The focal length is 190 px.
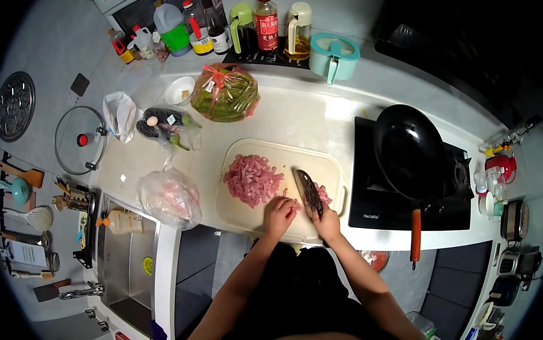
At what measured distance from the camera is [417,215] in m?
0.42

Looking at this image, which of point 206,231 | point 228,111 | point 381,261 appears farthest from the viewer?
point 206,231

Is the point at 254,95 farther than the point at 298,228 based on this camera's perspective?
Yes

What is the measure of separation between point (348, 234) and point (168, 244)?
0.68 m

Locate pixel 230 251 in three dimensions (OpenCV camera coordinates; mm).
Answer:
(-319, 637, 1369)

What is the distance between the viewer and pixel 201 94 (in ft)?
2.03

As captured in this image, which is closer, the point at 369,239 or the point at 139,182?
the point at 369,239

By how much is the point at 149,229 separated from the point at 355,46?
122.3 cm

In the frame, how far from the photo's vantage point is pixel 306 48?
0.48 m

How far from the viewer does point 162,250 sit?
24.24 inches

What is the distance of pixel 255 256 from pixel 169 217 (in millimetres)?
389

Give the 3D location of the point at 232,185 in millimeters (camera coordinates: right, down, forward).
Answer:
(-123, 50, 595)

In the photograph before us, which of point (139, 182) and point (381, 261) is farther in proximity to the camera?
point (381, 261)

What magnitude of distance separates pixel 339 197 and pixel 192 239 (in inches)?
40.40

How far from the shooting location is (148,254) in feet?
2.73

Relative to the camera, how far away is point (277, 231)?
20.70 inches

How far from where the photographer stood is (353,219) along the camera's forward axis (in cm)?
60.7

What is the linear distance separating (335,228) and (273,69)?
2.076 ft

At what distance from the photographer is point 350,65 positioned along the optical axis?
1.354 feet

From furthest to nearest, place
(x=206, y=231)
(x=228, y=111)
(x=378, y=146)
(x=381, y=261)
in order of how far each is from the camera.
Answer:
1. (x=206, y=231)
2. (x=381, y=261)
3. (x=228, y=111)
4. (x=378, y=146)

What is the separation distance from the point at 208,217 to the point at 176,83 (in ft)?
1.98

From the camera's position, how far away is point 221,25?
52.4 centimetres

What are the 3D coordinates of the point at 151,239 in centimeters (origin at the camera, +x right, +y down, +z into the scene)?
(-67.5, 38.9, 85.2)
